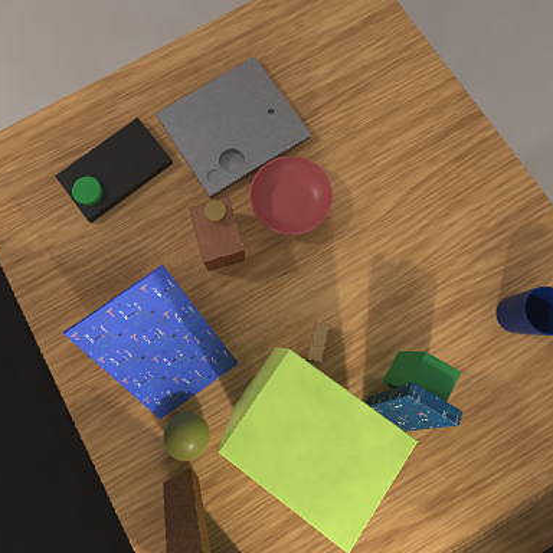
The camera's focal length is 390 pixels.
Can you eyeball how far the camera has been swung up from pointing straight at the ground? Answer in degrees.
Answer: Roughly 11 degrees
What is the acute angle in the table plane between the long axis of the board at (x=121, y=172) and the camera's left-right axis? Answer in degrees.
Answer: Roughly 39 degrees
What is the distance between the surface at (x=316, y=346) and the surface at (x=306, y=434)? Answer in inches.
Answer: Roughly 9 inches
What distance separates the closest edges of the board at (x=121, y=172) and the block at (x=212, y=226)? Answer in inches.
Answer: Roughly 4 inches
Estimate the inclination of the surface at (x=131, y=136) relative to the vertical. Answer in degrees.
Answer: Roughly 90 degrees
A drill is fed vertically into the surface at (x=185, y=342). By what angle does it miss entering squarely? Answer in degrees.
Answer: Roughly 44 degrees
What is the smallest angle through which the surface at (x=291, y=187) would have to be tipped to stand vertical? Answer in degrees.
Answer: Roughly 89 degrees
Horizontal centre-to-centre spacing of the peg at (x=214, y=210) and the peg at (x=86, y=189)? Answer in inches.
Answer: Roughly 9 inches
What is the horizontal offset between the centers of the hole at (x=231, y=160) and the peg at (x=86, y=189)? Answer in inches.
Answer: Roughly 10 inches
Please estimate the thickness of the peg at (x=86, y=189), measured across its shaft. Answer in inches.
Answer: Roughly 2 inches
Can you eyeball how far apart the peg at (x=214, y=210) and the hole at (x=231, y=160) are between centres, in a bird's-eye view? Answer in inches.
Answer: Roughly 5 inches
